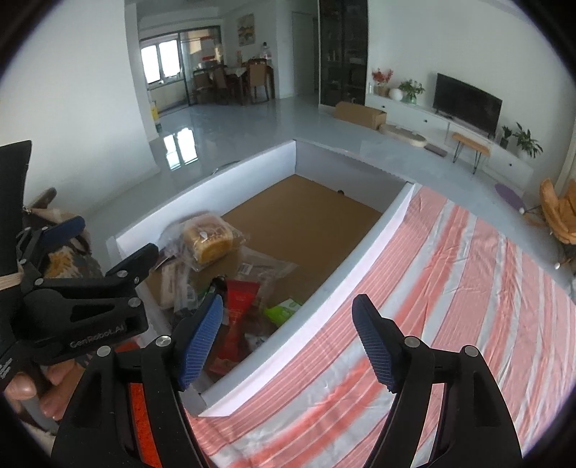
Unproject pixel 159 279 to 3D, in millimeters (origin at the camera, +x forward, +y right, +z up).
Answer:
(317, -204, -66)

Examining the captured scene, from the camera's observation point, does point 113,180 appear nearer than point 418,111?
Yes

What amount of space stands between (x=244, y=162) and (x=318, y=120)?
8.622 feet

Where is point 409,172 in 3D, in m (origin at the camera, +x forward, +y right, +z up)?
(1.609, 1.047, 0.552)

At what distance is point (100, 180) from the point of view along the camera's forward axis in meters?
1.265

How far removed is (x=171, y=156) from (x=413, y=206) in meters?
2.281

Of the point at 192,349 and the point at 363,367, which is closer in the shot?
the point at 192,349

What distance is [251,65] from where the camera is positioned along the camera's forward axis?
2.860 m

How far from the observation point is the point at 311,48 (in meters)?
3.101

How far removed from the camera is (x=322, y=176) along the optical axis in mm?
482

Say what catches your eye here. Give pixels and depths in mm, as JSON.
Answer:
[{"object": "bread loaf", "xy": [209, 239], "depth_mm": 312}]

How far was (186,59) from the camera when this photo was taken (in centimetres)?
323.8

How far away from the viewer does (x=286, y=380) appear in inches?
9.05

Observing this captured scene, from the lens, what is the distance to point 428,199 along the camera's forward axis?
1.558 feet

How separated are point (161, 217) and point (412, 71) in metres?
3.033

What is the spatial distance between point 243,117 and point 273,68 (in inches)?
57.71

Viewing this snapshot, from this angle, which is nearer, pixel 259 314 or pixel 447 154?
pixel 259 314

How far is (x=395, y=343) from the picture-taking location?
7.1cm
